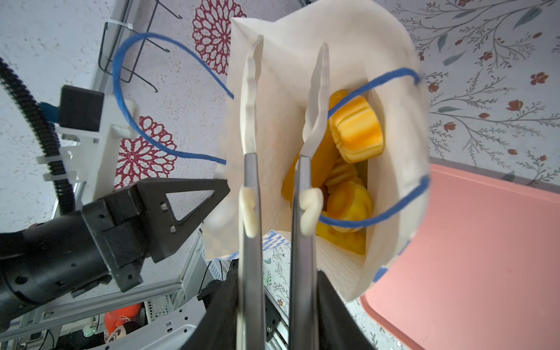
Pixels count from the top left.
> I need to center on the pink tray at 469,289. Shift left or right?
Right.
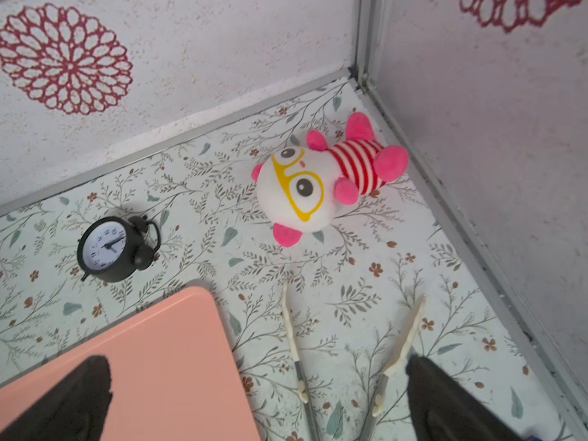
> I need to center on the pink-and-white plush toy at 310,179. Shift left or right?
Right.
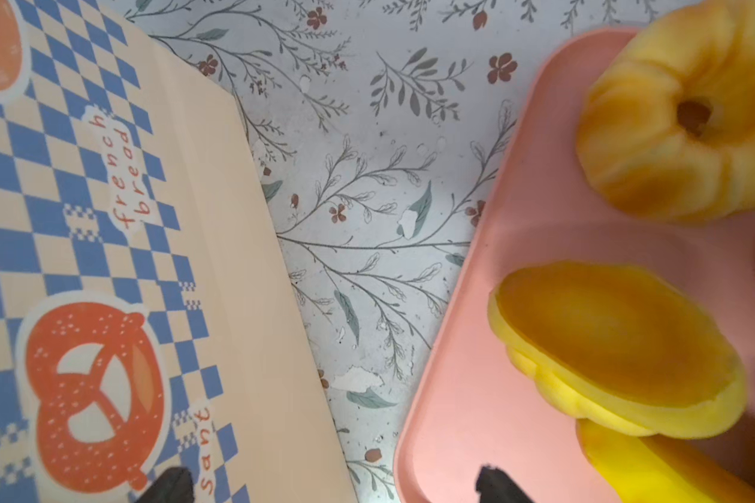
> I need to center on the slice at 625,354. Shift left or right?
Right.
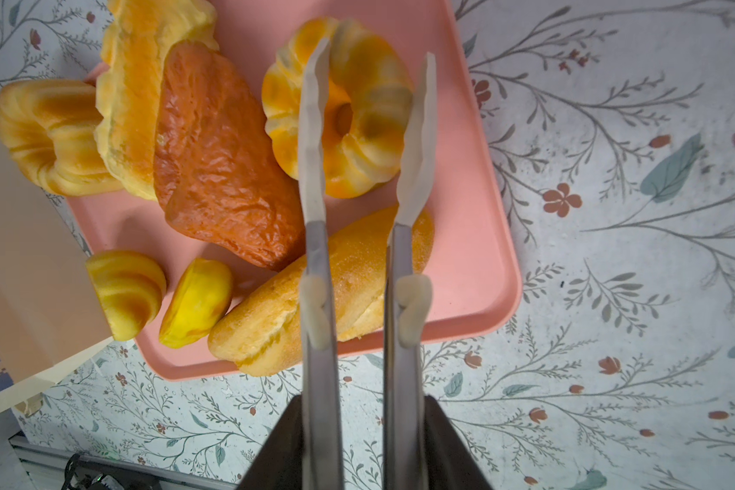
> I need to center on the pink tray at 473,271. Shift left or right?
Right.
